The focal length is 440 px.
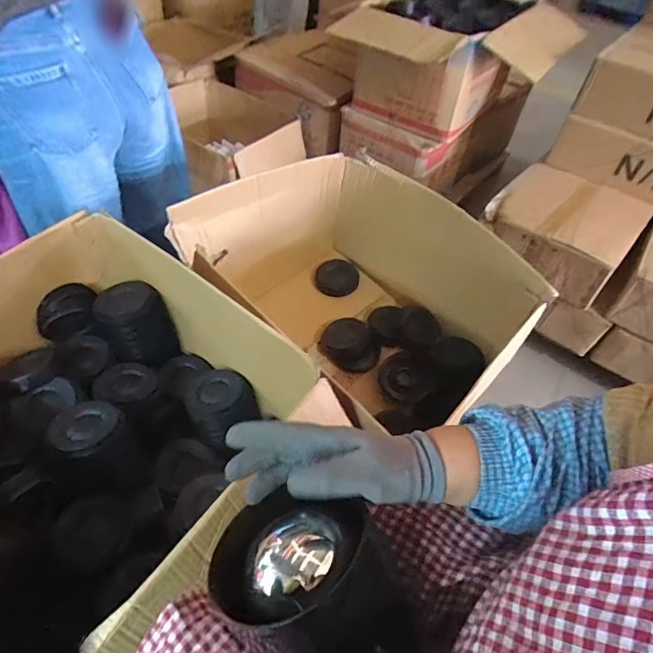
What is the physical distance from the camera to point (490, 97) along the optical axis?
2.062m

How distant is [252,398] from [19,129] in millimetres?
636

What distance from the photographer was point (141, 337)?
0.943 metres

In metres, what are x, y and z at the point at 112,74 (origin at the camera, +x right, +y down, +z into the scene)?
(-0.392, -0.461, 0.803)

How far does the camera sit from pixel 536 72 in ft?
5.799

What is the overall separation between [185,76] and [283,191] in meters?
1.499

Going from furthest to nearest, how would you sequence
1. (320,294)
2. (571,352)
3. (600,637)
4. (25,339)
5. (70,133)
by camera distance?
(571,352)
(320,294)
(25,339)
(70,133)
(600,637)

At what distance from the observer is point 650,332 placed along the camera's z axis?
1.409 meters

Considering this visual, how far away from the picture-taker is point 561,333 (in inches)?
60.21

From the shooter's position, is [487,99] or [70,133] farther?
[487,99]

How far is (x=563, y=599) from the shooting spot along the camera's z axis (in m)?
0.239

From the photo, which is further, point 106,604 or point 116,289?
point 116,289

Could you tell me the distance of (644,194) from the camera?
1.649 metres

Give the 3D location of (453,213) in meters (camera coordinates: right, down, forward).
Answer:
(0.326, -0.291, 1.128)

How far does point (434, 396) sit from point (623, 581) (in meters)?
0.827

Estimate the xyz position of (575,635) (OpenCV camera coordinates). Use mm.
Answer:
(126, 156, 222)

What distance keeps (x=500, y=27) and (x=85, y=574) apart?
2.151 metres

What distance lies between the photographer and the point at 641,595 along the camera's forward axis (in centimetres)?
21.3

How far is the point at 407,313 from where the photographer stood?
3.868 feet

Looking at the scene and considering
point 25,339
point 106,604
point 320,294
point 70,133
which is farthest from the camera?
point 320,294

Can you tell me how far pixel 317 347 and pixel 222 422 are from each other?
1.200ft

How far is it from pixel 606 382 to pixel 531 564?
64.54 inches

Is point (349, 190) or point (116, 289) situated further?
point (349, 190)
